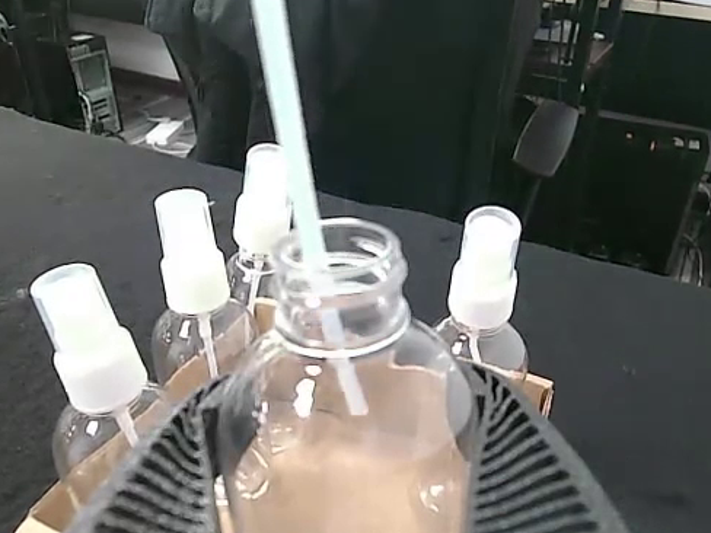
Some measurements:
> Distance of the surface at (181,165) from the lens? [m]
0.544 meters or so.
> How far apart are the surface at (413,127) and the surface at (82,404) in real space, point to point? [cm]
The distance is about 54.3 centimeters.
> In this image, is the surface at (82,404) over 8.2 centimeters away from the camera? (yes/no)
yes
